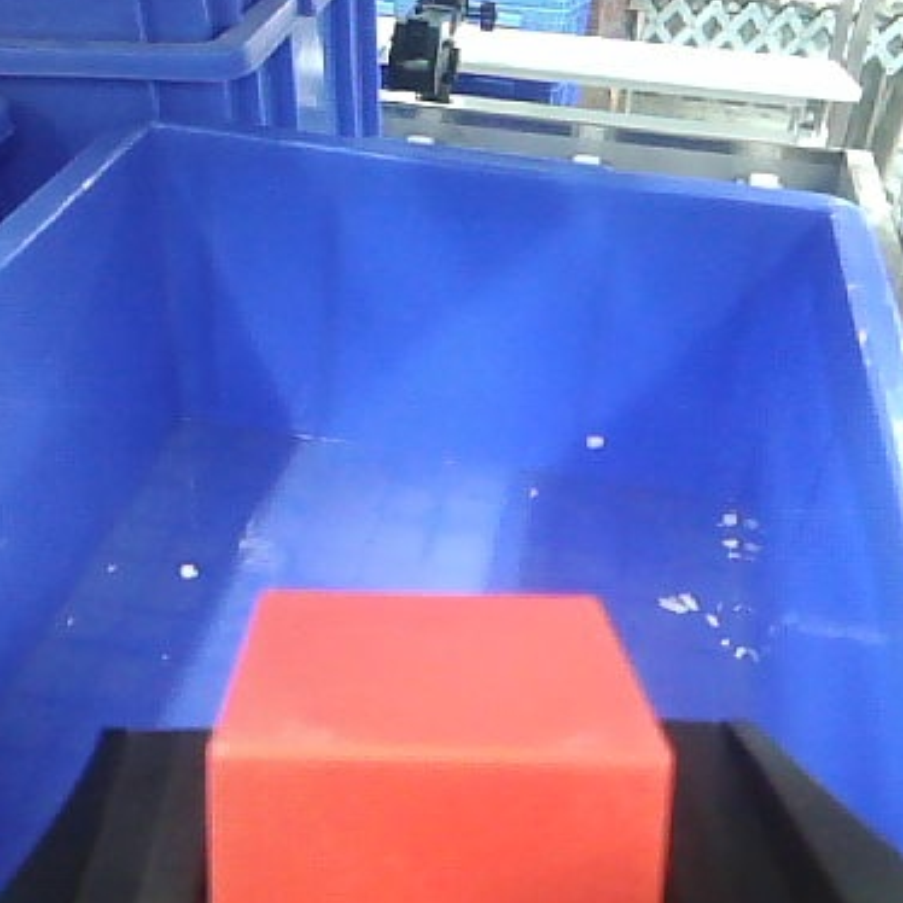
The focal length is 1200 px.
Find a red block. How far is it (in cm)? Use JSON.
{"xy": [440, 766], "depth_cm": 8.5}
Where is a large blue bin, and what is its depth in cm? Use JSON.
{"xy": [172, 402], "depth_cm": 64.1}
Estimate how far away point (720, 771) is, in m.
0.102
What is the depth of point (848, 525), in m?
0.413
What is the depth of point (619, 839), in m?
0.088
